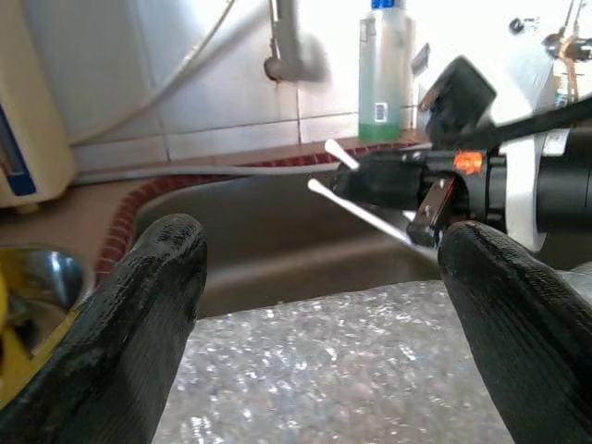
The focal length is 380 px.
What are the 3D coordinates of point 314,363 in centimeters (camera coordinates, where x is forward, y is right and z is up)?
(13.7, 0.6, -5.3)

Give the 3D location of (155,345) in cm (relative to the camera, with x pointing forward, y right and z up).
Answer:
(6.9, -2.6, -2.3)

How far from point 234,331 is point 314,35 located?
0.48 m

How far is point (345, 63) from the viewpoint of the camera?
54.5 centimetres

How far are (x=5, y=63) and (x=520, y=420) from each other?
0.40 m

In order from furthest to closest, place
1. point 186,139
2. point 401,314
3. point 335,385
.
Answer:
point 186,139, point 401,314, point 335,385

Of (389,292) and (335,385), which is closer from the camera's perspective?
(335,385)

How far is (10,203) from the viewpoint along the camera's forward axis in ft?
1.08

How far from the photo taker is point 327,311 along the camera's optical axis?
15.8cm

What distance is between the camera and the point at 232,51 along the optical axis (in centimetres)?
49.0

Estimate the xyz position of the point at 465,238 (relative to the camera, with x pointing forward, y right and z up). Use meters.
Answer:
(0.091, 0.042, -0.004)

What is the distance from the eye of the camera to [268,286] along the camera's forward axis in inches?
19.58

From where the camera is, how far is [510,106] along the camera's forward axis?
0.502 ft

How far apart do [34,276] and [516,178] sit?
0.26 m

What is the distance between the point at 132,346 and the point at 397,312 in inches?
4.68

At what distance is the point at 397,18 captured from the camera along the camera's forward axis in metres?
0.48

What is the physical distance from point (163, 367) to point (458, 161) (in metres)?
0.15

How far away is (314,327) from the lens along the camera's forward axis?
0.15 meters

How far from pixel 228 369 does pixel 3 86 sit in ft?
1.03

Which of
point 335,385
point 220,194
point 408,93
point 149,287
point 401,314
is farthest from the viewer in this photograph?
point 408,93

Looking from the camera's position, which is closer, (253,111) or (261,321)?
(261,321)

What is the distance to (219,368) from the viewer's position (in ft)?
0.45

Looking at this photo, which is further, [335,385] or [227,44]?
[227,44]
